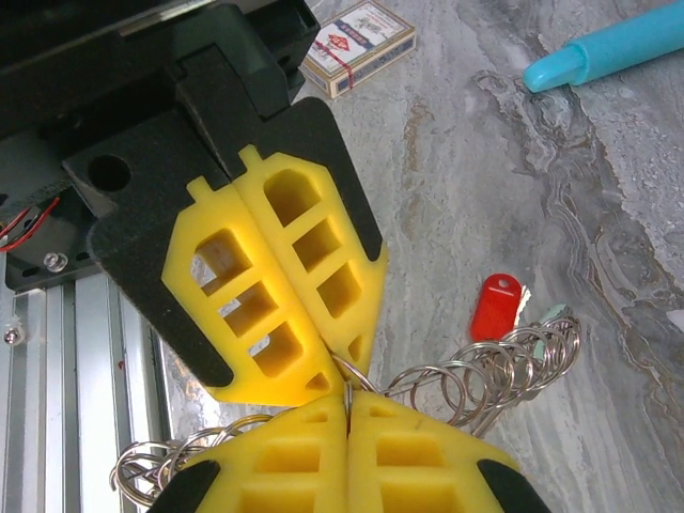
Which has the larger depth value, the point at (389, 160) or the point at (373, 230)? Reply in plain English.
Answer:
When the point at (389, 160) and the point at (373, 230) are compared by camera distance, the farther is the point at (389, 160).
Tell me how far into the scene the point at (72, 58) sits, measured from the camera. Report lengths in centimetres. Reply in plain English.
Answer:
From the lens, the point at (72, 58) is about 6.2 centimetres away.
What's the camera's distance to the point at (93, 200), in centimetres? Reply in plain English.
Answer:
Along the camera's viewing axis, the point at (93, 200) is 6.9 centimetres out.
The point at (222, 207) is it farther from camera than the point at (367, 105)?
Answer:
Nope.
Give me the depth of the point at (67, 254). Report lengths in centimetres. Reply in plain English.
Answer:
Relative to the camera, the point at (67, 254) sits at a depth of 27.1 centimetres.
